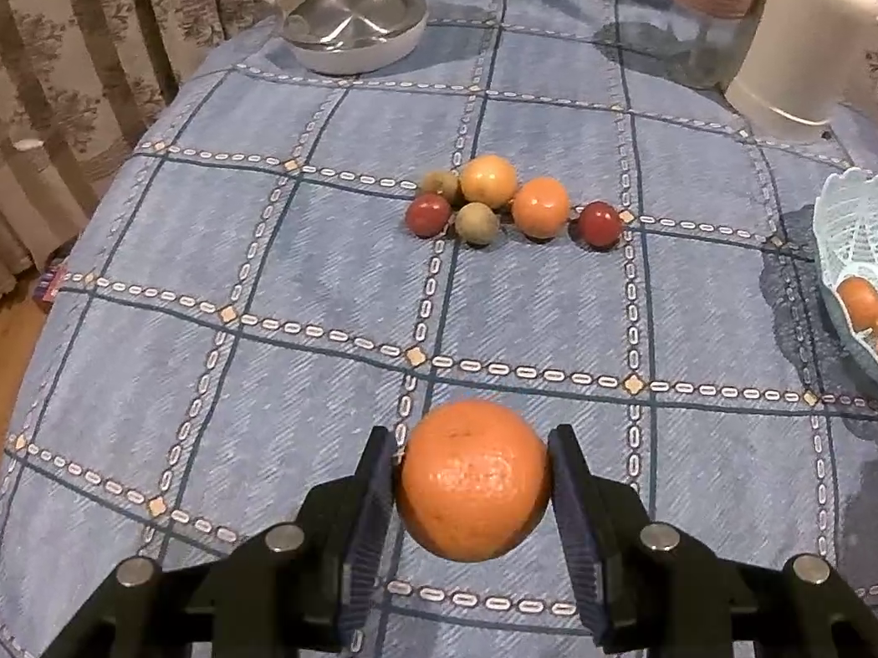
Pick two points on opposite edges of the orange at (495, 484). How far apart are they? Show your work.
True size ≈ 3.0 cm
Endpoints: (401, 468), (549, 494)
Size in the image = √((549 - 401)² + (494 - 468)²) = 150 px
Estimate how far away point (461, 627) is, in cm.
21.2
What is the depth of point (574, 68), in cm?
45.3
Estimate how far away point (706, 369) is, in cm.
29.1
